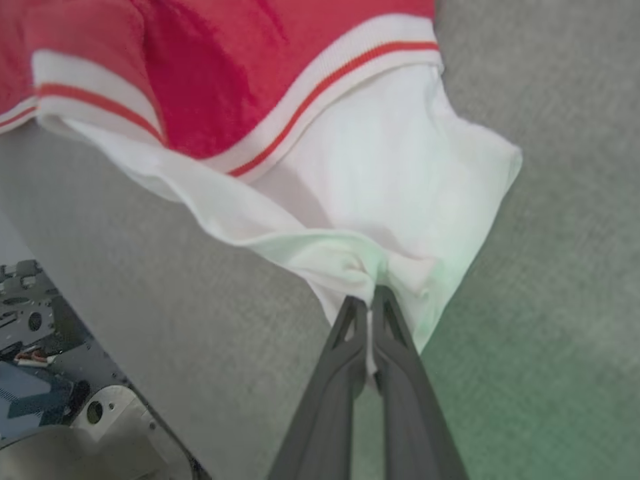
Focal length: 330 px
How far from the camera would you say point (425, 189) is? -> Maybe 11.2 centimetres.
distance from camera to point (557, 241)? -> Looks like 10.1 centimetres.
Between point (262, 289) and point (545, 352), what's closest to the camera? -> That's point (545, 352).
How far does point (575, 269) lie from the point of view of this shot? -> Point (575, 269) sits about 9.8 centimetres away.
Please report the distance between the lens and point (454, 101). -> 11.6 centimetres or so.
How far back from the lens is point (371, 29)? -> I'd say 11.3 centimetres.
